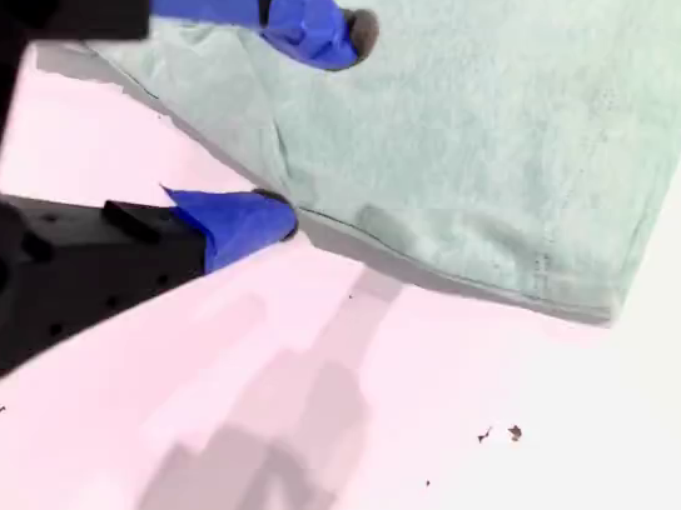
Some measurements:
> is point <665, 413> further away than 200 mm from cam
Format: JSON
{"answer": false}
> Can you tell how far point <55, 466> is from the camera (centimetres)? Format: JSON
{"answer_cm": 18}
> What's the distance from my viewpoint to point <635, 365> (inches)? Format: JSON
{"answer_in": 5}
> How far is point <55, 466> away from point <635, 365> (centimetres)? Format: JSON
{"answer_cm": 18}
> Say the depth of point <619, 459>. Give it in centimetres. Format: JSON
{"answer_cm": 11}
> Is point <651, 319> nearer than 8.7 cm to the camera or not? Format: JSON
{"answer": false}
